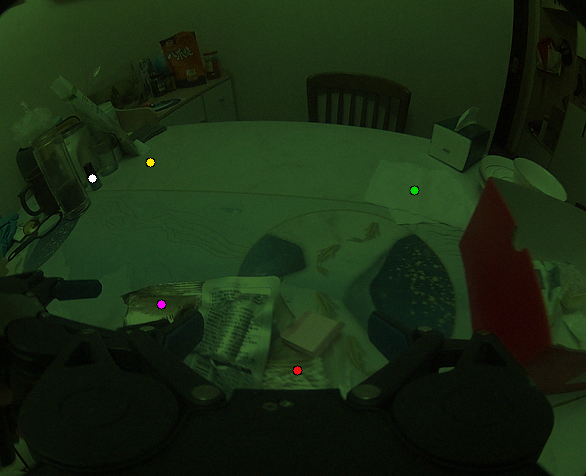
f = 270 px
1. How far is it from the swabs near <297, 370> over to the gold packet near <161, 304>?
about 13.2 cm
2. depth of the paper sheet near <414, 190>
about 38.9 cm
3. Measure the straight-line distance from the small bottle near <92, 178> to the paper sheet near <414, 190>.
about 61.1 cm
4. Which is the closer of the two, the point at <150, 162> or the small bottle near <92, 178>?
the small bottle near <92, 178>
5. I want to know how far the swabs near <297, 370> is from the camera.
about 21.8 cm
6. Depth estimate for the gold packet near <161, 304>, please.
about 22.2 cm
